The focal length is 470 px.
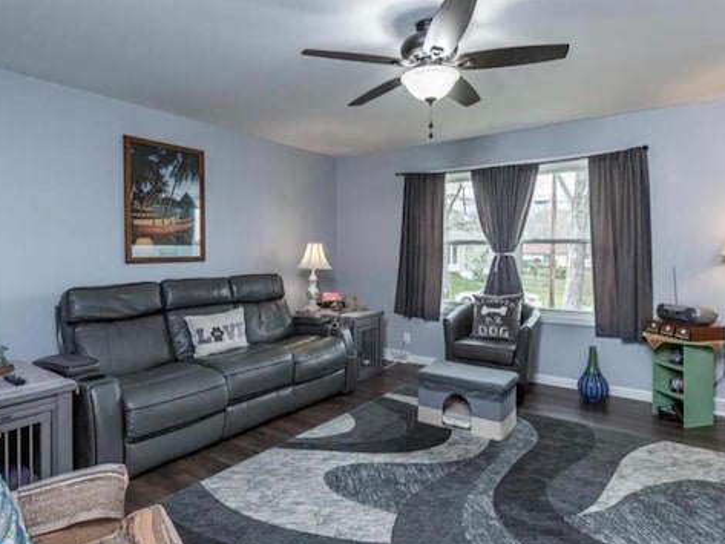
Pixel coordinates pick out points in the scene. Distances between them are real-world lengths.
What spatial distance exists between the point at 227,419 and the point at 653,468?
2.59 meters

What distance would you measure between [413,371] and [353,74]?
2.95m

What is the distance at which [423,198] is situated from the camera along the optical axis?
4856mm

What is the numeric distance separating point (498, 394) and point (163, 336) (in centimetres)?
242

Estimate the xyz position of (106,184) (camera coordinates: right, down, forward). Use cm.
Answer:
(-188, -65, 352)

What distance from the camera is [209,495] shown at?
96.4 inches

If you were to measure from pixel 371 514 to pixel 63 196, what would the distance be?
2868 mm

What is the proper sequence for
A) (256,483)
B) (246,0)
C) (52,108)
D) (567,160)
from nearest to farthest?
(246,0), (256,483), (52,108), (567,160)

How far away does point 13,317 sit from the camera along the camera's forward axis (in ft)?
10.1

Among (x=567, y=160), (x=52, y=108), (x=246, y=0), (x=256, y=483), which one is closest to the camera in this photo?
(x=246, y=0)

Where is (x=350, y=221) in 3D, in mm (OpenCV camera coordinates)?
(-134, -607, 5558)

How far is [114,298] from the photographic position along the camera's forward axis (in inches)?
131

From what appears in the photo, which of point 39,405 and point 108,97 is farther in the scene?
point 108,97

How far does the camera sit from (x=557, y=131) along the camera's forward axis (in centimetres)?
411

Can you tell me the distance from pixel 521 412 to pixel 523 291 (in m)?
1.30

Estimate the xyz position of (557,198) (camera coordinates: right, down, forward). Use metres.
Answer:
(1.82, -0.69, 4.26)

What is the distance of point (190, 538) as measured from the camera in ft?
6.90

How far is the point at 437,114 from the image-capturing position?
3.82 m

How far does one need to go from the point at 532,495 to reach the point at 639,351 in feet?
6.83

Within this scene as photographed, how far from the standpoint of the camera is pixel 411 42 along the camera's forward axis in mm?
2127

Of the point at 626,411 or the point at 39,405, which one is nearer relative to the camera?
the point at 39,405

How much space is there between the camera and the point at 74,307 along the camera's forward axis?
3111 mm

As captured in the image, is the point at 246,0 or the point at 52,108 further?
the point at 52,108
